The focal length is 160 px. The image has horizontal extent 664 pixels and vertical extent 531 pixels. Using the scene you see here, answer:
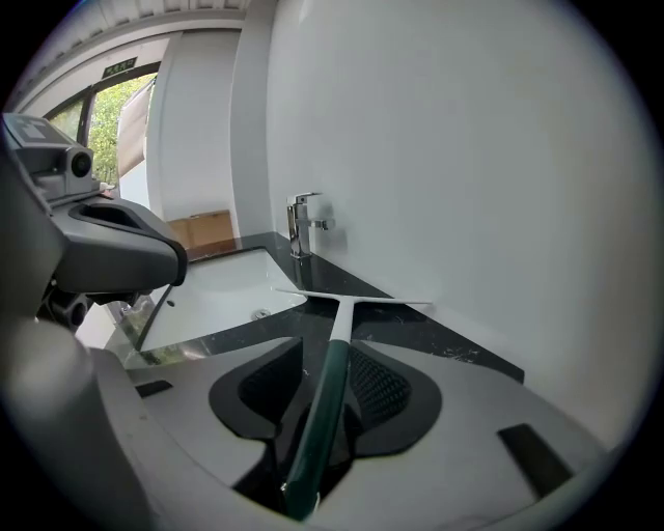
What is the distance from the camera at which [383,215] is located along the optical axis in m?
0.248

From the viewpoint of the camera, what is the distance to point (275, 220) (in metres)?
0.806

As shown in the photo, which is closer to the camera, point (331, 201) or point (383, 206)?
point (383, 206)

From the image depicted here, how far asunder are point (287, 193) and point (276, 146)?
0.250 m

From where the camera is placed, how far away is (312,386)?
0.412 ft

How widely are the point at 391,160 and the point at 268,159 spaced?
2.533 feet

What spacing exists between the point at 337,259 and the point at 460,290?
277 millimetres

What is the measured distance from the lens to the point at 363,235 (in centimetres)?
30.1

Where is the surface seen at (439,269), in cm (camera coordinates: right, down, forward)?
(14.4, 0.6, 18.7)

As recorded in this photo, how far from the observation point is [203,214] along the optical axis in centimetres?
90.9

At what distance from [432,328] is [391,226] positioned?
0.162 metres

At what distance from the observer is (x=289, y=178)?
0.526 metres

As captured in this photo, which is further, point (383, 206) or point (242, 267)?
point (242, 267)

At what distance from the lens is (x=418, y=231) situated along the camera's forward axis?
20.3cm

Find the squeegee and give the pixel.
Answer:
[338,328]

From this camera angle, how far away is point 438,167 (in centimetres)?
15.3

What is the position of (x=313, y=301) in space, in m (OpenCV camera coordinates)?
(-0.029, 0.056, 0.235)

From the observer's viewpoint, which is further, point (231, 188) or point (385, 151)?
point (231, 188)
